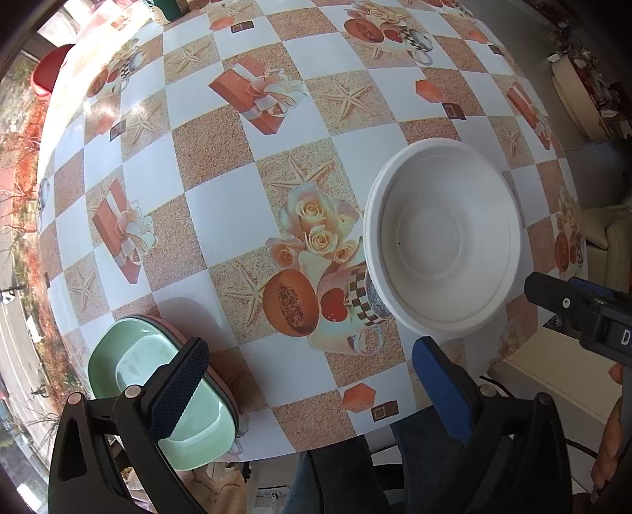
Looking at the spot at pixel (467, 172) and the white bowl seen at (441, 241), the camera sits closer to the spot at pixel (467, 172).
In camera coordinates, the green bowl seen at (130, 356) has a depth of 22.5 centimeters.
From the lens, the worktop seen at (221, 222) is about 23.1 centimeters away.
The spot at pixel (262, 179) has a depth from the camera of 22.9 centimeters.
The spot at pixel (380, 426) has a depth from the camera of 25.3 centimeters.
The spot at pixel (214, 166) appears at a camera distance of 22.6 centimeters.
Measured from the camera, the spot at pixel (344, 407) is 24.8 centimeters away.
